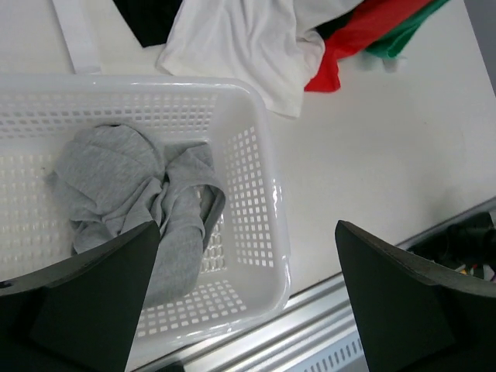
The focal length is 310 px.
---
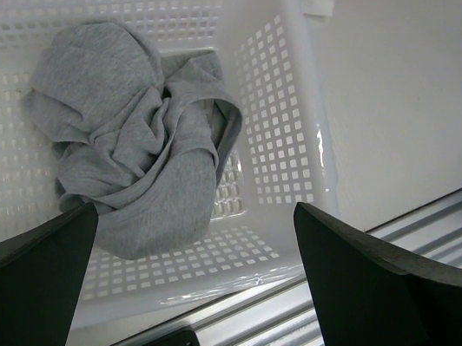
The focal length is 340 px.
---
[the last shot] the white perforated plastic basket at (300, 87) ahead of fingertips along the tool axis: 147mm.
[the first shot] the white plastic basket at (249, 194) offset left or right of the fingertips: Right: 1mm.
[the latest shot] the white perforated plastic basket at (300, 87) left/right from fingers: Right: 85mm.
